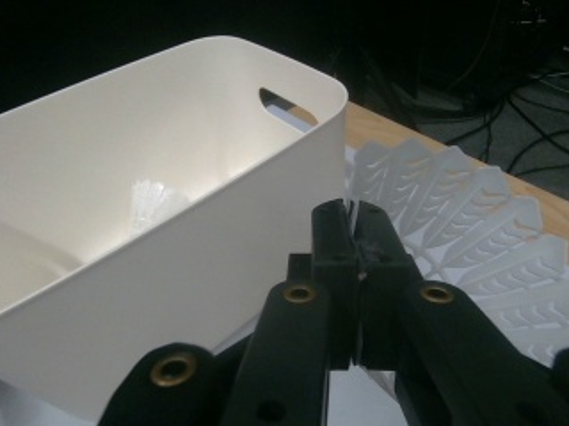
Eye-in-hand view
Compute the depth of the spot at pixel (38,55) in camera coordinates.
=> It's 103 centimetres away.
Which is further off, the spot at pixel (80,96) or the spot at pixel (102,265)?
=> The more distant is the spot at pixel (80,96).
What's the 3D distance the spot at pixel (102,265) to the spot at pixel (95,196)?
=> I'd say 20 centimetres.
Please report the distance between the lens and the spot at pixel (416,71).
=> 136 centimetres or so.
Estimate the true distance between the spot at pixel (80,96) and the spot at pixel (416,71).
=> Straight line: 130 centimetres.
How much distance separates the camera from the spot at pixel (201,338)?
=> Depth: 27 centimetres.
